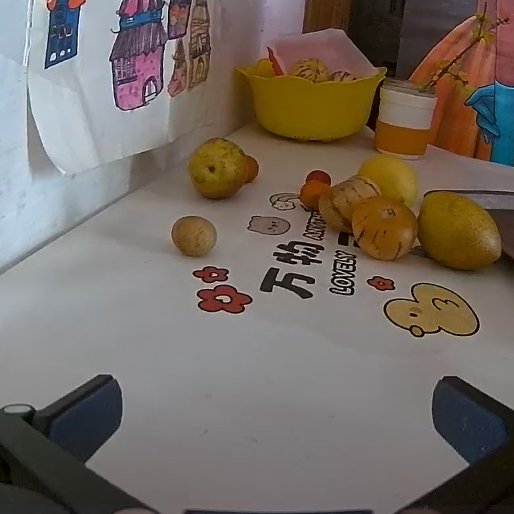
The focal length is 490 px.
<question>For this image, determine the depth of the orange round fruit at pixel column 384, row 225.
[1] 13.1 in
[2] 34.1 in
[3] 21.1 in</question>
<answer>1</answer>
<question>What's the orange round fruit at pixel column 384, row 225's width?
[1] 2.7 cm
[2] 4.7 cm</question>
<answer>2</answer>
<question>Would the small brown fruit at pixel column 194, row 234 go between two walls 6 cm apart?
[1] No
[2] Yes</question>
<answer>2</answer>
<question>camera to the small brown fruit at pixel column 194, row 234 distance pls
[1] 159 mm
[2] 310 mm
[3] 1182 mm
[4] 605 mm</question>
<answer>2</answer>
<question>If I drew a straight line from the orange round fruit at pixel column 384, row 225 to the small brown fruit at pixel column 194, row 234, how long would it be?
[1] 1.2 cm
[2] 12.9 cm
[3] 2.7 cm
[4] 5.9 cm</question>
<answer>2</answer>
